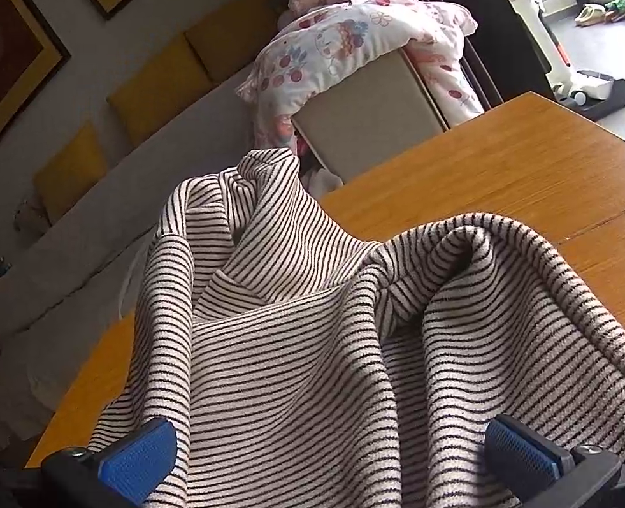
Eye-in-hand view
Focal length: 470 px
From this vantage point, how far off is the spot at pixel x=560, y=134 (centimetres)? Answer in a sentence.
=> The distance between the lens and the spot at pixel x=560, y=134 is 31.2 centimetres.
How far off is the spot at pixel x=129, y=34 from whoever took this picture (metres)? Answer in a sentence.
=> The spot at pixel x=129, y=34 sits 1.587 metres from the camera.
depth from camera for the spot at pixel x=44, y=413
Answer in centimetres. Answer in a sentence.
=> In camera coordinates, the spot at pixel x=44, y=413 has a depth of 129.7 centimetres.
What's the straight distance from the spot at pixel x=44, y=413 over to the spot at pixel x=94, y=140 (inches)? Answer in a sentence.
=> The distance from the spot at pixel x=44, y=413 to the spot at pixel x=94, y=140 is 42.5 inches.
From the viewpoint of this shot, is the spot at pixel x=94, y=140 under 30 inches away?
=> nope
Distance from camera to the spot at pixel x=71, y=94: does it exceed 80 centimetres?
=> yep
